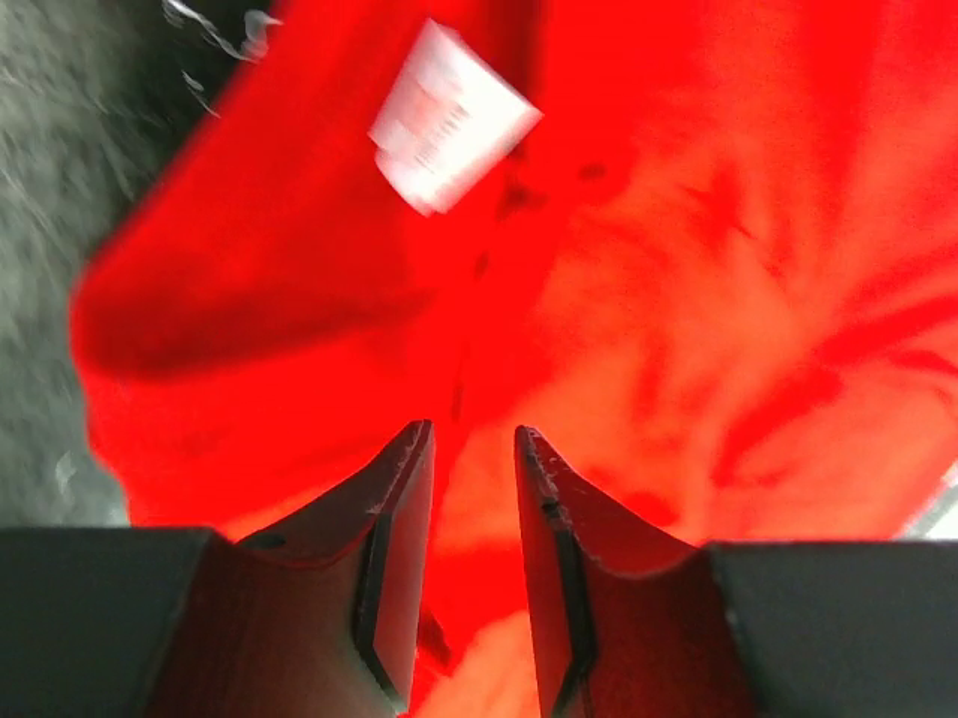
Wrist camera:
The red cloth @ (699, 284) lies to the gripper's right.
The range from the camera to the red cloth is 19.3 centimeters.
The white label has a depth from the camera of 11.1 centimeters.
